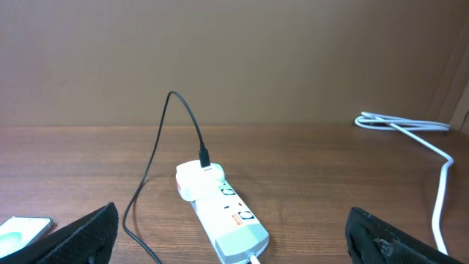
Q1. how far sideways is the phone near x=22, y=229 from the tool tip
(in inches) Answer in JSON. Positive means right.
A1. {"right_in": -11}

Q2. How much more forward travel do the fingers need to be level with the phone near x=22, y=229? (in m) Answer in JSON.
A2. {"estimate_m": 0.16}

